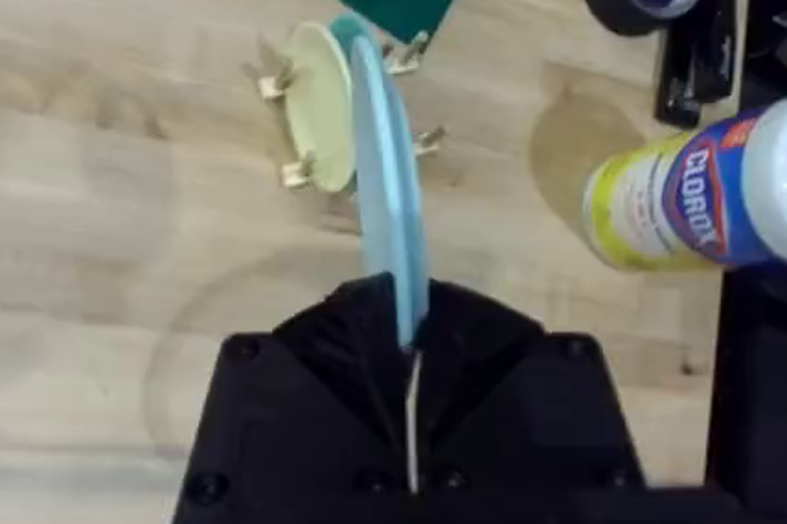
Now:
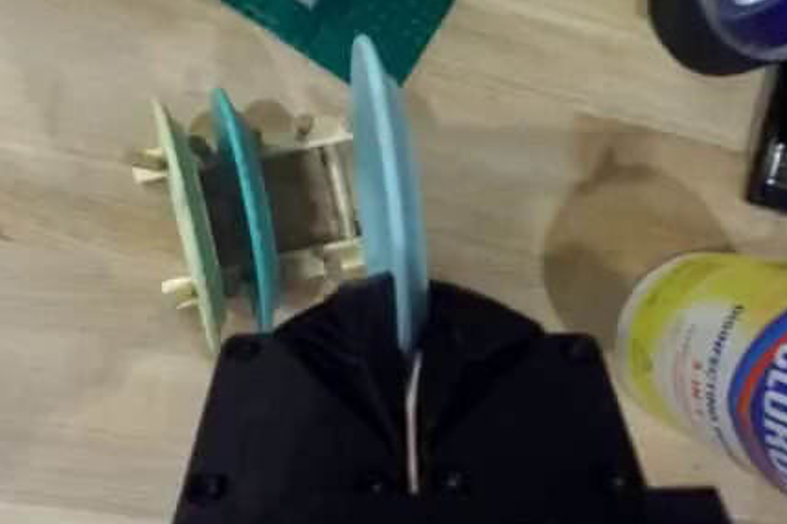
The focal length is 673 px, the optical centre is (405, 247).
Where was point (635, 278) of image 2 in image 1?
[591, 171]
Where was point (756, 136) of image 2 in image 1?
[659, 78]
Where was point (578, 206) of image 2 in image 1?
[549, 122]
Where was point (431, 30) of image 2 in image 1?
[448, 1]
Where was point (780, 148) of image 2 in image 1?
[674, 80]
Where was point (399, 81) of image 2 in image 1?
[430, 34]
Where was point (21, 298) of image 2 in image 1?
[181, 182]
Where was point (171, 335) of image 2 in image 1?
[285, 211]
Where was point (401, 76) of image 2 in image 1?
[431, 30]
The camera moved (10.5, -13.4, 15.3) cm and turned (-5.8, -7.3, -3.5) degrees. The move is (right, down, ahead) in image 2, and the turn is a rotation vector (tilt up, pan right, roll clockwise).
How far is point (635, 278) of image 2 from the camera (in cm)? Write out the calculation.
Same point in image 1: (591, 171)
Lens distortion: small
Without the rotation = (591, 171) rotated by (5.8, 7.3, 3.5) degrees = (698, 111)
Parallax in y = 111 - 278 = -167 px
Pixels from centre = 111 - 247 = -136 px
Depth = (focal length × move down - pixels from centre × move ahead) / parallax = (673 × (-13.4) - (-136) × 15.3) / (-167) = (-9018.2 - (-2080.8)) / (-167) = -6937.4 / (-167) = 41.5 cm
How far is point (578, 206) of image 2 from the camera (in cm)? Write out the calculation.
Same point in image 1: (549, 122)
Lens distortion: small
Without the rotation = (549, 122) rotated by (5.8, 7.3, 3.5) degrees = (657, 56)
Parallax in y = 56 - 206 = -150 px
Pixels from centre = 56 - 247 = -191 px
Depth = (focal length × move down - pixels from centre × move ahead) / parallax = (673 × (-13.4) - (-191) × 15.3) / (-150) = (-9018.2 - (-2922.3)) / (-150) = -6095.9 / (-150) = 40.6 cm
